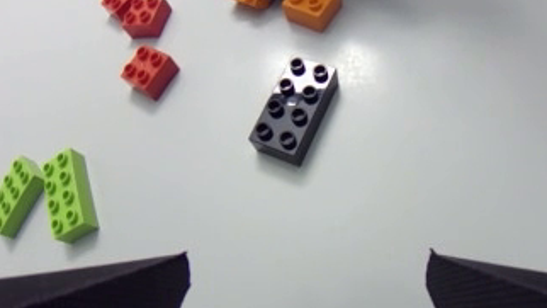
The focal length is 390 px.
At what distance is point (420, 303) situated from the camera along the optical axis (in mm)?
191

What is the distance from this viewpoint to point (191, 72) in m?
0.283

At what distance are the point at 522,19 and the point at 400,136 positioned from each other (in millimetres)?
144

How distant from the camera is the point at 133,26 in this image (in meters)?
0.295

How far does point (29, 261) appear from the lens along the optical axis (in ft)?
0.860

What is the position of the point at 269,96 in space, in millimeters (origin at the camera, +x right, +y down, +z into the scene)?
(-3, -39, 259)

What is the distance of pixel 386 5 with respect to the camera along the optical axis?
0.265 meters

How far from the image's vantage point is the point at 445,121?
22.4cm

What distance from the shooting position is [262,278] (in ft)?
0.713

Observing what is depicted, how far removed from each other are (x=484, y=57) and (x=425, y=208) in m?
0.117

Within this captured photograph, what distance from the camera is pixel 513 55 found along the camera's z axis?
0.748 ft

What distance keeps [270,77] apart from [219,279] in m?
0.138

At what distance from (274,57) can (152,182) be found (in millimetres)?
123

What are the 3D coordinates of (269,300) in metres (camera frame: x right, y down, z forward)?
(-0.003, 0.084, 0.212)

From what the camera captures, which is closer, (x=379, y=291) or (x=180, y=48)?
(x=379, y=291)

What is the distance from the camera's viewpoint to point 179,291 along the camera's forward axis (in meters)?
0.107

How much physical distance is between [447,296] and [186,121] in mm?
213

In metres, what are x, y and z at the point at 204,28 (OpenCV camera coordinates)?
(-0.056, -0.101, 0.296)

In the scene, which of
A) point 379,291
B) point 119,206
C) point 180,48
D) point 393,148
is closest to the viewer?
point 379,291

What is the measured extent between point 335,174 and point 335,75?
62 mm

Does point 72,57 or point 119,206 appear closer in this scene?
point 119,206

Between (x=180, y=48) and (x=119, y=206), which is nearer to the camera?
(x=119, y=206)

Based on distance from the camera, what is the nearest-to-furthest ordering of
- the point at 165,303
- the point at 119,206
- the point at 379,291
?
the point at 165,303 < the point at 379,291 < the point at 119,206
